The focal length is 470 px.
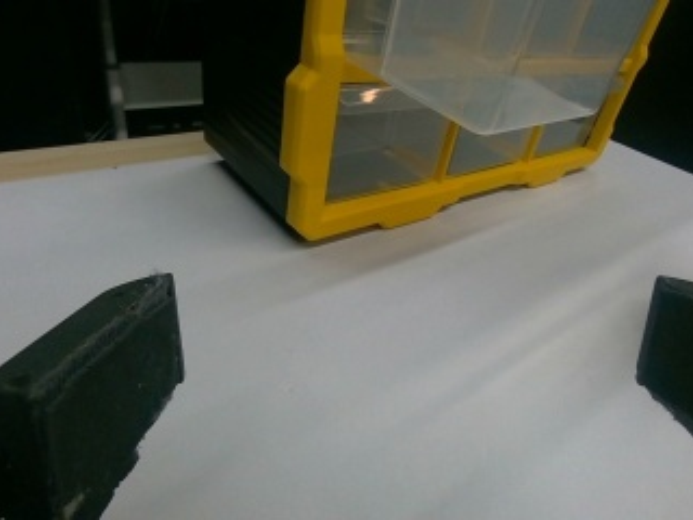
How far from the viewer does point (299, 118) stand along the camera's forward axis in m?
0.264

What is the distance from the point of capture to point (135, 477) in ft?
0.605

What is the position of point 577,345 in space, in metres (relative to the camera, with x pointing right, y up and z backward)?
(0.140, -0.052, -0.278)

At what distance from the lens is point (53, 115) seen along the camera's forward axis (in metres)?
1.101

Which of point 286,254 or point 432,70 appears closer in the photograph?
point 432,70

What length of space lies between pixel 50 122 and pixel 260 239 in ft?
3.422

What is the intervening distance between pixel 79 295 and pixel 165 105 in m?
1.326

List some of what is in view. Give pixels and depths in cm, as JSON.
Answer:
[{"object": "drawer", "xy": [494, 66], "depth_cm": 23.2}]

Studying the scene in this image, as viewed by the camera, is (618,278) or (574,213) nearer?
(618,278)

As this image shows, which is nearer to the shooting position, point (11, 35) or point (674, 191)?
point (674, 191)

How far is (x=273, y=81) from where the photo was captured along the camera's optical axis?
0.961 feet

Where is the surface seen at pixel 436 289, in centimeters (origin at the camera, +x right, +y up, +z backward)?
(5.9, -1.9, -30.4)

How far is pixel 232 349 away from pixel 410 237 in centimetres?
16.5

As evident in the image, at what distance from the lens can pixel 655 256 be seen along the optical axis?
1.239 feet

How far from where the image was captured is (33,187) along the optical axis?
1.103ft

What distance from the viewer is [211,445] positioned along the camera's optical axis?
19.9 centimetres

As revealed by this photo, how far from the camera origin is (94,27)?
119.1 centimetres

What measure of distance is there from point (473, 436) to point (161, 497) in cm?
13.5
